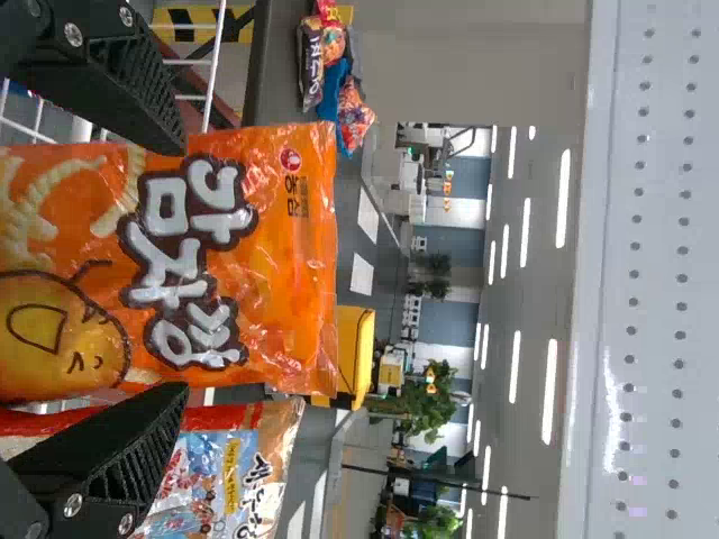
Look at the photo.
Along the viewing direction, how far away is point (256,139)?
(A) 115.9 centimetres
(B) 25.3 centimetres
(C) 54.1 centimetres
(B) 25.3 centimetres
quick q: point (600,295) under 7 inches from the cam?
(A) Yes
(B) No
(B) No
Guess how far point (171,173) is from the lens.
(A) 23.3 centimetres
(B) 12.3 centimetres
(A) 23.3 centimetres
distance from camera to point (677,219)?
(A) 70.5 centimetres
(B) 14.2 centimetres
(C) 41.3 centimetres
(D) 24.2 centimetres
(D) 24.2 centimetres
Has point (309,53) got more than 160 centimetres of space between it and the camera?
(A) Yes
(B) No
(B) No
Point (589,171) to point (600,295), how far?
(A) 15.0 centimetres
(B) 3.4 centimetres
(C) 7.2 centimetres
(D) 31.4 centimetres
(C) 7.2 centimetres
